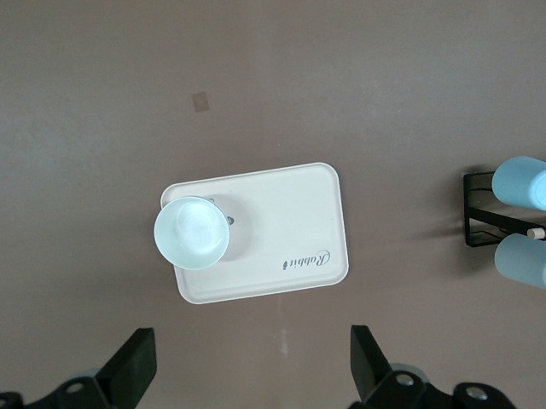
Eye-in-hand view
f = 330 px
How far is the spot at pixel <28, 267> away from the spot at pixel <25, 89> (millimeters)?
~310 millimeters
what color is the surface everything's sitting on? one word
Brown
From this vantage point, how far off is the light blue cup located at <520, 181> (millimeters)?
Roughly 447 millimeters.
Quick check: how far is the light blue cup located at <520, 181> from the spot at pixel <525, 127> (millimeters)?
My estimate is 184 millimeters.
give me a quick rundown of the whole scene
A white rectangular tray with dark lettering sits on a plain brownish surface, with a pale blue round cup or bowl over its left side. On the right, a black rack holds light blue cups, partly cut off by the frame. Two black gripper parts show at the bottom edge.
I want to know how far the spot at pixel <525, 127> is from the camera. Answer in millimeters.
Depth: 565 millimeters.
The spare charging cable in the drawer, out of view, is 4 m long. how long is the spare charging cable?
The spare charging cable is 4 m long.
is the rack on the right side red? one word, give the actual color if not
Black
